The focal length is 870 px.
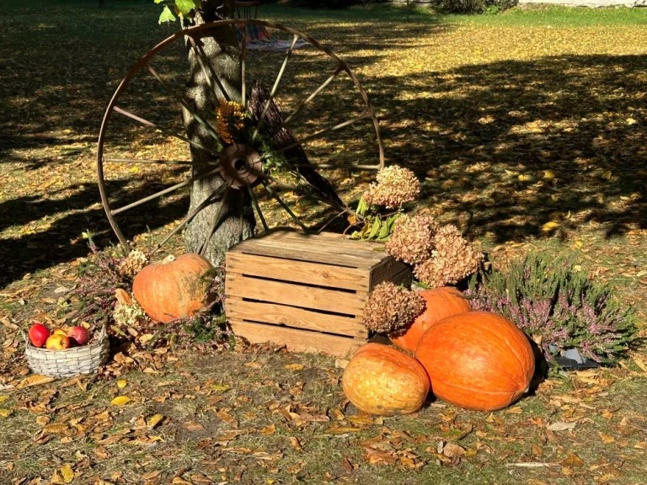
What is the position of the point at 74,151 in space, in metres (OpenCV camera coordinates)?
(-3.03, -1.10, 10.55)

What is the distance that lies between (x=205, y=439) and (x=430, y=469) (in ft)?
3.60

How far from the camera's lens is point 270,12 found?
30031 millimetres

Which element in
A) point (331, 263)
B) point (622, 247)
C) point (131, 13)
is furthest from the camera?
point (131, 13)

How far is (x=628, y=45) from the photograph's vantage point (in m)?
18.7

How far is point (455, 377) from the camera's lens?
14.5 feet

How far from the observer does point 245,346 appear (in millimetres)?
5180

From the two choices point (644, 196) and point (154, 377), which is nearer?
point (154, 377)

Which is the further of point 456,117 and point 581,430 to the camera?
point 456,117

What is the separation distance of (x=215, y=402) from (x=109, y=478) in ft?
2.69

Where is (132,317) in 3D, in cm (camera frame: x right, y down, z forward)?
(-119, 46, 539)

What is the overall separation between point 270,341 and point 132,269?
1.16m

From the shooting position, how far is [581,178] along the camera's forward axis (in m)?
8.62

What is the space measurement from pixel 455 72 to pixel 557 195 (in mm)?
8026

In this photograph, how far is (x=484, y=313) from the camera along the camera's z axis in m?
4.64

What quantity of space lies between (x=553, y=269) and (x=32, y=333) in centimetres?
313

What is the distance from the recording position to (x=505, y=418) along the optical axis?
14.3 ft

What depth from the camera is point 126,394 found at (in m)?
4.67

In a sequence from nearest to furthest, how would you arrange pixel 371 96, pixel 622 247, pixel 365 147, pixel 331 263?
pixel 331 263, pixel 622 247, pixel 365 147, pixel 371 96

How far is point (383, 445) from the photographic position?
4098 millimetres

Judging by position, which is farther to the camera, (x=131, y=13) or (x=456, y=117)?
(x=131, y=13)

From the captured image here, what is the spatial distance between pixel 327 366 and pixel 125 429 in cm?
121

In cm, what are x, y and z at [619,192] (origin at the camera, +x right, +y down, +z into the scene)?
(279, -47, 816)
